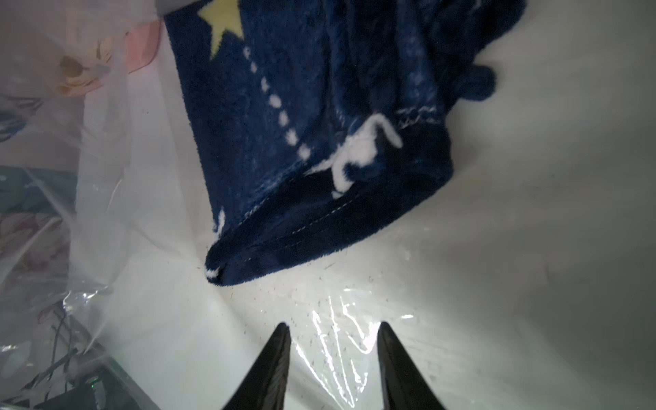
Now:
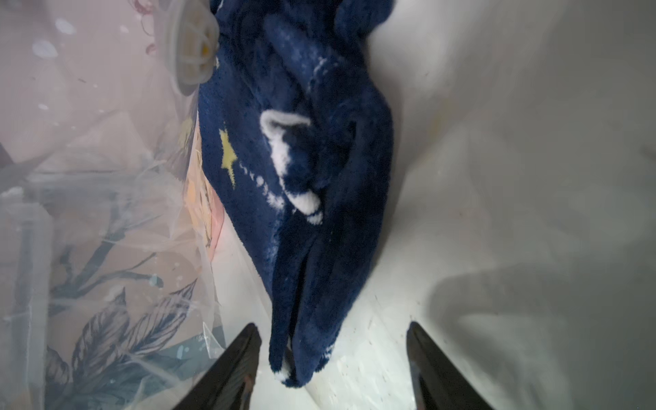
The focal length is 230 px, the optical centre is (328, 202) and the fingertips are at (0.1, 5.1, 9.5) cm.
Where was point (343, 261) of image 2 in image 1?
[335, 232]
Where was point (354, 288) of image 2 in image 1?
[329, 252]
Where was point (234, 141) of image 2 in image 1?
[251, 19]
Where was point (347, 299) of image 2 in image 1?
[318, 255]
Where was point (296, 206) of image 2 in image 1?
[335, 182]
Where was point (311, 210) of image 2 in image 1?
[343, 190]
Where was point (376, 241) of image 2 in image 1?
[368, 235]
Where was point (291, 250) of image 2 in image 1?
[298, 200]
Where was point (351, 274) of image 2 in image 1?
[335, 243]
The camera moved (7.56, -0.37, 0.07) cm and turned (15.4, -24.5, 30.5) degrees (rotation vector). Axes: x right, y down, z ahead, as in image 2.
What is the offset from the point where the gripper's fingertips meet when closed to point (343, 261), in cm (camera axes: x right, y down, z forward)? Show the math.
Match in image 1: (335, 232)
Lens distortion: small
With the camera's turn undone = (335, 232) rotated by (-15.4, 24.5, -30.5) degrees = (479, 266)
Parallax in x = 479 - 343 = 136 px
Pixels from centre = 479 - 328 = 151 px
Depth = (focal length × move right - pixels from centre × move ahead) / parallax = (230 × 7.56 - 151 × 0.07) / 136 = (1738.8 - 10.57) / 136 = 1728.23 / 136 = 12.7 cm
Right of the camera ≈ 0.8 cm
Down from the camera ≈ 3.0 cm
From the fingertips = (right, down, depth) - fingertips = (0.8, 3.0, 12.7) - (0.1, 5.1, 9.5) = (0.7, -2.1, 3.2) cm
Between the fingers? no
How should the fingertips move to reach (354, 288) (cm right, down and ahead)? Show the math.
Match in image 1: (329, 252)
Lens distortion: small
With the camera's turn undone = (329, 252) rotated by (-15.4, 24.5, -30.5) degrees = (488, 292)
Parallax in x = 488 - 354 = 134 px
Pixels from centre = 488 - 328 = 160 px
Depth = (focal length × move right - pixels from centre × move ahead) / parallax = (230 × 7.56 - 160 × 0.07) / 134 = (1738.8 - 11.2) / 134 = 1727.6 / 134 = 12.9 cm
Right of the camera ≈ 1.4 cm
Down from the camera ≈ 4.5 cm
From the fingertips = (right, down, depth) - fingertips = (1.4, 4.5, 12.9) - (0.1, 5.1, 9.5) = (1.3, -0.6, 3.4) cm
Between the fingers? no
